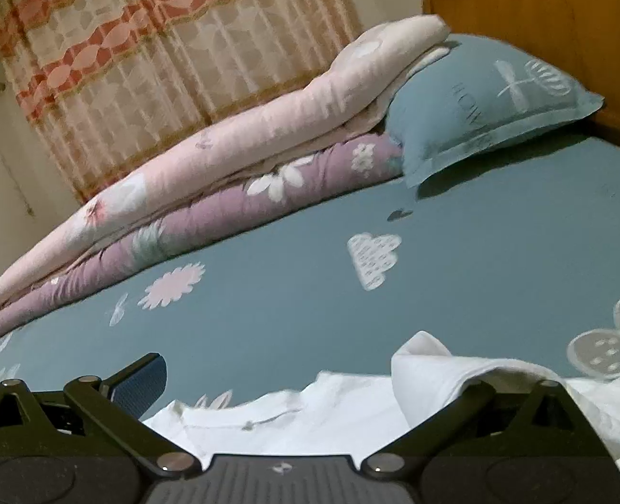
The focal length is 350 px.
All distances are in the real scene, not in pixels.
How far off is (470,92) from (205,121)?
1875 mm

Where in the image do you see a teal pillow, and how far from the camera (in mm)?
(485, 106), 513 mm

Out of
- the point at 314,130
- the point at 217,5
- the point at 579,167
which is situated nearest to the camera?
the point at 579,167

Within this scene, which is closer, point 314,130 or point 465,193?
point 465,193

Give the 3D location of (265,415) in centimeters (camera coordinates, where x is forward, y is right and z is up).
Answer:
(29.4, -3.8, -14.6)

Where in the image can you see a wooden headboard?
[557, 10]

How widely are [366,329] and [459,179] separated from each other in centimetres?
35.2

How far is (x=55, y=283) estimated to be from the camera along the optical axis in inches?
32.02

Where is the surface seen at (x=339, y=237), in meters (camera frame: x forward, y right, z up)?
(0.556, 0.046, 0.022)

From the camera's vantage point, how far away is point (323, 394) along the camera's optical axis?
29.6 centimetres

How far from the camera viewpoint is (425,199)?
1.809ft

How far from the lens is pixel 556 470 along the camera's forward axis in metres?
0.04

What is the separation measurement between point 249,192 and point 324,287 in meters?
0.35

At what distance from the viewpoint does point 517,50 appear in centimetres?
55.7

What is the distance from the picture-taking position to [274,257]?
1.909 ft

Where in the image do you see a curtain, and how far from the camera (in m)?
(160, 58), 1.847 m

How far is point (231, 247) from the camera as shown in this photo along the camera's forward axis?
0.69 meters

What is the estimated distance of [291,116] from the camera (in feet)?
2.21

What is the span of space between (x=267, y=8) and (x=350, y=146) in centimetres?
169.6

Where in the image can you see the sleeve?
(443, 373)

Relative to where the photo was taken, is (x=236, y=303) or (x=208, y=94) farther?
(x=208, y=94)
